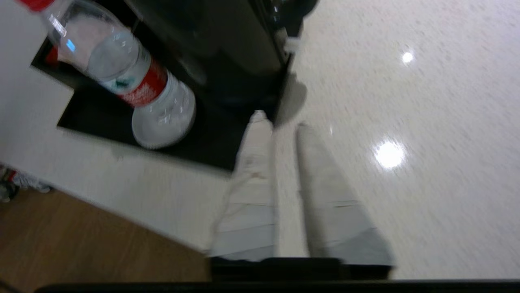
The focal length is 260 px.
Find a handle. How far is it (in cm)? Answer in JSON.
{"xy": [284, 11], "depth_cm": 23.6}
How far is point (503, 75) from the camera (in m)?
0.272
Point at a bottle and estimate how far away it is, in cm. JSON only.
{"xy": [98, 45], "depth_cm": 23.8}
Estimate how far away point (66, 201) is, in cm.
141.7
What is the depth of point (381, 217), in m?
0.262
